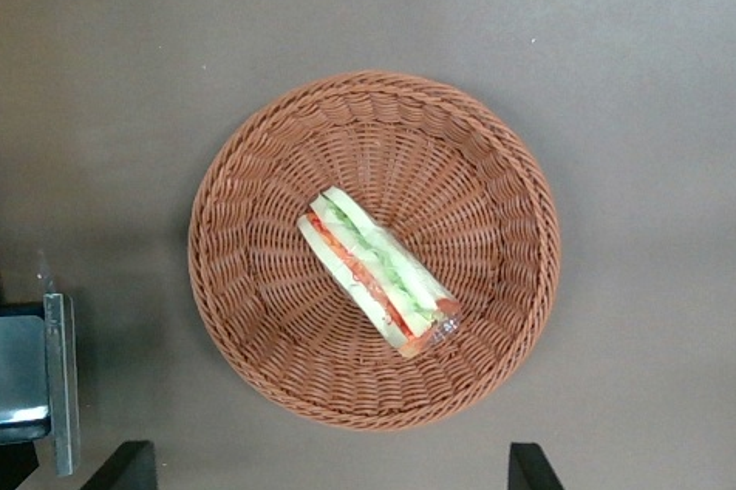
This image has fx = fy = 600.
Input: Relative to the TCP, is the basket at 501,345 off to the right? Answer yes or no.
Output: yes
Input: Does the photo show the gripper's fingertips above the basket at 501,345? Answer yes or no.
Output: no
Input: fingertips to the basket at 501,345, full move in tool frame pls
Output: right by 11.4 cm; down by 7.4 cm; forward by 32.9 cm
